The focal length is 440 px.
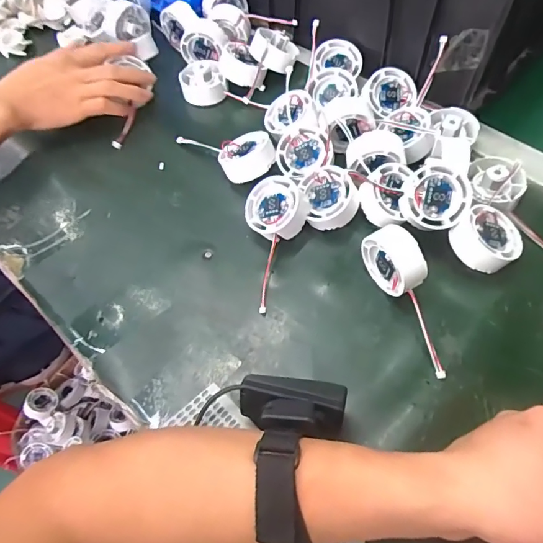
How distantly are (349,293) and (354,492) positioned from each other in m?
0.176

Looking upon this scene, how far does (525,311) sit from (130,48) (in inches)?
19.34

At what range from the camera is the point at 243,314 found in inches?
14.61

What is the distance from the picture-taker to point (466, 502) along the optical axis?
22.8 cm

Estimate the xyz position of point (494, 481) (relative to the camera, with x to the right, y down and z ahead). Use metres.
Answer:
(0.117, 0.110, 0.231)

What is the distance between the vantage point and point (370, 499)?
0.231 m

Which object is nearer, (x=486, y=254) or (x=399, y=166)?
(x=486, y=254)

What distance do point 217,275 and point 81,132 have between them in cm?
23.5

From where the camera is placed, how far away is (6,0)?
1.938ft

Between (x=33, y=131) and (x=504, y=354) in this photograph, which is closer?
(x=504, y=354)

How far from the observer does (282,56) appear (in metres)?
0.505

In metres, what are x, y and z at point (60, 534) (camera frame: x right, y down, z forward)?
(-0.114, 0.143, 0.237)

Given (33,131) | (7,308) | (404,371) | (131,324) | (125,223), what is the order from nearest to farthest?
(404,371) < (131,324) < (125,223) < (33,131) < (7,308)

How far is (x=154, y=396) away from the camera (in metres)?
0.339

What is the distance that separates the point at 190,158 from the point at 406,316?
279mm

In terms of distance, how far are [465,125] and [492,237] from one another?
147 millimetres

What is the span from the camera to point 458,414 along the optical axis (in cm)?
31.5

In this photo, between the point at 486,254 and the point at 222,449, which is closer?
the point at 222,449

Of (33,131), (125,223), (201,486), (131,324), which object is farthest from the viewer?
(33,131)

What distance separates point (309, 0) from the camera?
1.670ft

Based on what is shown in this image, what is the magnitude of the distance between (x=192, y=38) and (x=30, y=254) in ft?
1.010

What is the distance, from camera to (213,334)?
0.362 meters

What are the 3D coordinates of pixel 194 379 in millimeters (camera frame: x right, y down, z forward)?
(-61, 85, 346)
